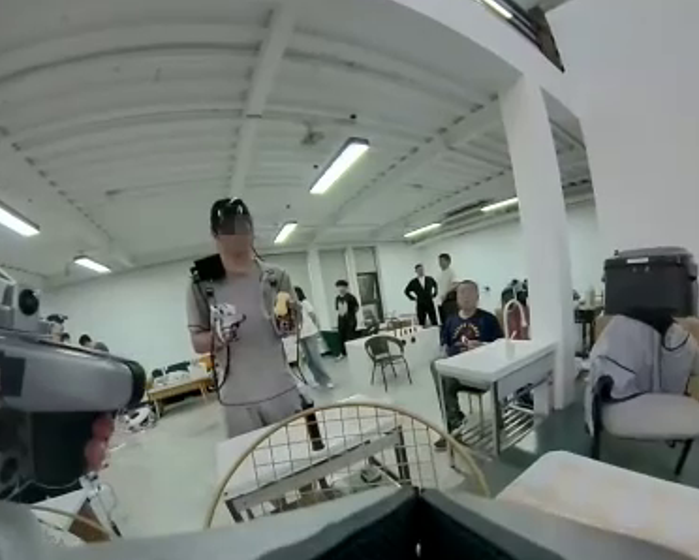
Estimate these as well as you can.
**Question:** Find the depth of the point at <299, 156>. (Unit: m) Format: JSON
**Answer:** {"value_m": 3.12}

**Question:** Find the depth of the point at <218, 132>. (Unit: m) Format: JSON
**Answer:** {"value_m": 2.42}

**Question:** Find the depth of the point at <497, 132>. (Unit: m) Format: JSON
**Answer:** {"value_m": 2.78}

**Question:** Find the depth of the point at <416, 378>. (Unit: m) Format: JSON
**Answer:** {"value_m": 3.66}

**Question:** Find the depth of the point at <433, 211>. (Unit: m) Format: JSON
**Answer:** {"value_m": 4.95}

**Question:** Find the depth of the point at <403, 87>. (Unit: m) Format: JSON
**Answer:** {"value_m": 2.13}

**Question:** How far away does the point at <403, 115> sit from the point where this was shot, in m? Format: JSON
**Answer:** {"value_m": 2.53}

